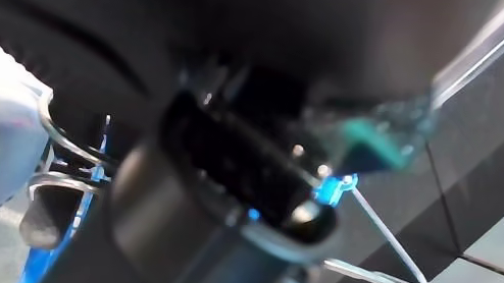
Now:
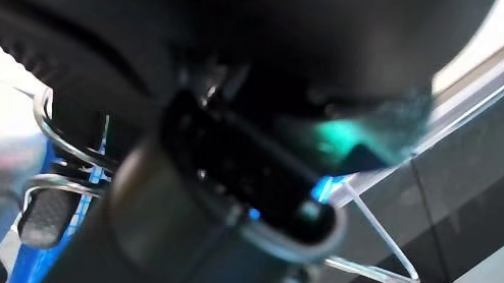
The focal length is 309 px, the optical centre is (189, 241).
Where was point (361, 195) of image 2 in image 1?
hidden
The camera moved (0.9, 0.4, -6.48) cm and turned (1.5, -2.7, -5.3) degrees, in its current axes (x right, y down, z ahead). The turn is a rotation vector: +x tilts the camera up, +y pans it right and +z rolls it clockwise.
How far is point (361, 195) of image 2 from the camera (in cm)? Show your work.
Same point in image 1: hidden, so can't triangulate
Estimated depth ≈ 50.0 cm
